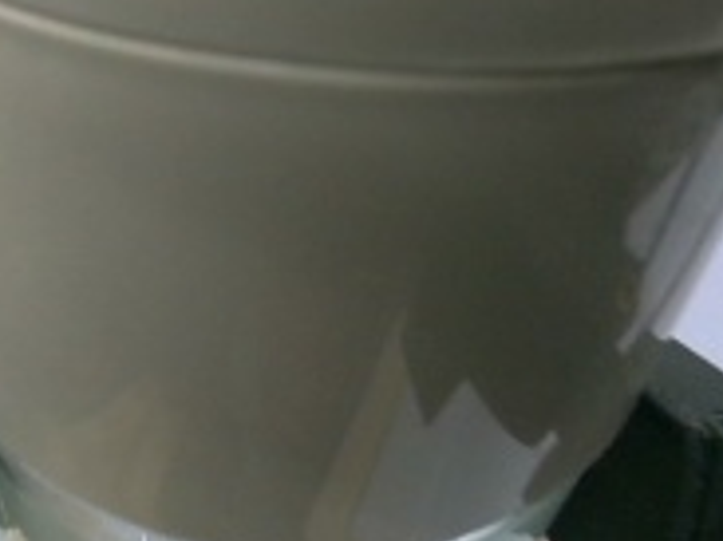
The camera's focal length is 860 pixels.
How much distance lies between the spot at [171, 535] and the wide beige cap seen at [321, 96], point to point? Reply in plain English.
Close to 3.9 centimeters.
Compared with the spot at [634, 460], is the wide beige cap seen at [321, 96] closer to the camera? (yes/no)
Yes.
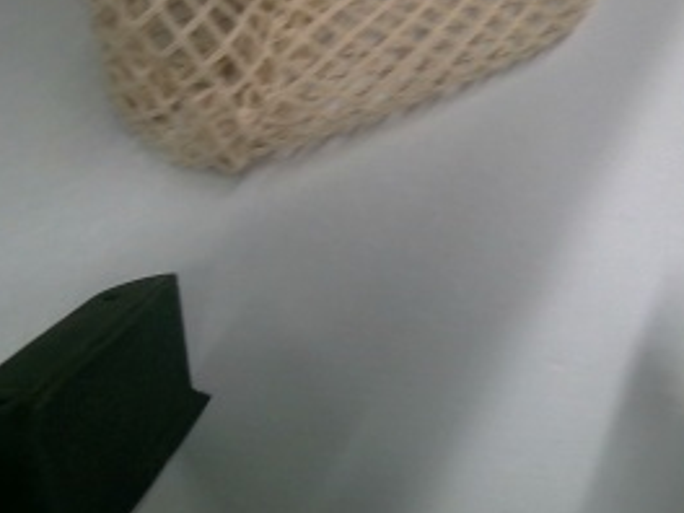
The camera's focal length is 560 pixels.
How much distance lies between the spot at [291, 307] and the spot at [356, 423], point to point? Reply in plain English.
Close to 2.6 centimeters.
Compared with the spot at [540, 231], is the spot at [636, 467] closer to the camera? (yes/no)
Yes.
